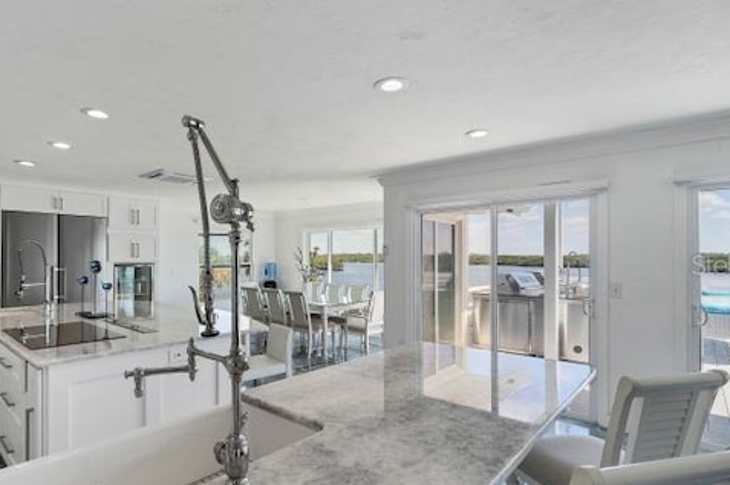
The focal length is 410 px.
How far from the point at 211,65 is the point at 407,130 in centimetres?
152

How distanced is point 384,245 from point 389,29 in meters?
3.07

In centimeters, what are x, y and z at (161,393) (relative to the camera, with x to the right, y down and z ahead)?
(-120, 89, 227)

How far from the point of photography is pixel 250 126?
2817 mm

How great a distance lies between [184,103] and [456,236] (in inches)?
126

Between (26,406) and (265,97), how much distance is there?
205 centimetres

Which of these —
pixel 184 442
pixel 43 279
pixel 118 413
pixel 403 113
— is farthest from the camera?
pixel 43 279

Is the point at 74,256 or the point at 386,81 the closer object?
the point at 386,81

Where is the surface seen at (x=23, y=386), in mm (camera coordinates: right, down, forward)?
(-1767, 743, 1929)

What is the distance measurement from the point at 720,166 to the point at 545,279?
1.36 metres

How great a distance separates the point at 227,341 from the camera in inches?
102

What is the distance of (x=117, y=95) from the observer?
7.25 ft

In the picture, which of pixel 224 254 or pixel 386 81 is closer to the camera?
pixel 386 81

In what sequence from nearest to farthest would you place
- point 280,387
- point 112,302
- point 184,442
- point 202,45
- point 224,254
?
point 184,442, point 280,387, point 202,45, point 112,302, point 224,254

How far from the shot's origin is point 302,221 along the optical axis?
821cm

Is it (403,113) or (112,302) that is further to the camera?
(112,302)

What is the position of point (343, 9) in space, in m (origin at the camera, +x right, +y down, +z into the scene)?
(-0.09, -0.85, 1.57)

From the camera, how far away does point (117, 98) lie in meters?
2.25

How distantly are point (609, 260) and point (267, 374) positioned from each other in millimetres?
2741

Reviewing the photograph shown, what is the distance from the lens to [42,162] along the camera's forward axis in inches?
142

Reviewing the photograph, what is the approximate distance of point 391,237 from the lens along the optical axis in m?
4.61

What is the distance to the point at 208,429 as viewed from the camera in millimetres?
1259

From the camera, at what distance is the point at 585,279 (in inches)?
142
